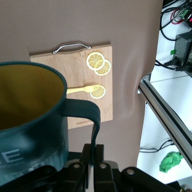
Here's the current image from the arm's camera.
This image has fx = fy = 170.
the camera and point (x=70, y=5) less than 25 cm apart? no
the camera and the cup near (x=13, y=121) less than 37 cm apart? yes
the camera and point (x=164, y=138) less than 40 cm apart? no
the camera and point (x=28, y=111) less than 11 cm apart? no
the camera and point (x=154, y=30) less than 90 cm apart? yes
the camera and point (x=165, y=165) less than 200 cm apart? yes
